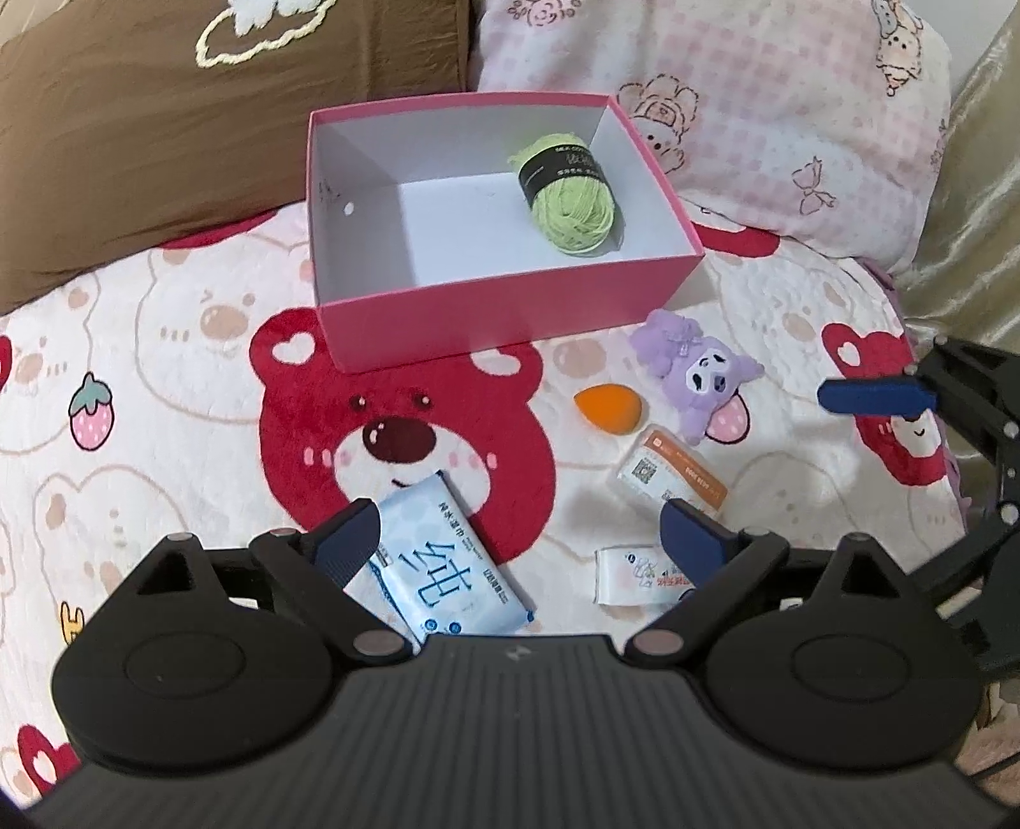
- gripper aperture needed for the orange makeup sponge?
- ~36 millimetres
- Actual length of the orange makeup sponge, please.
- ~55 millimetres
- Next, the distance between the pink box at column 433, row 260 and the orange makeup sponge at column 611, row 407.
- ~204 millimetres
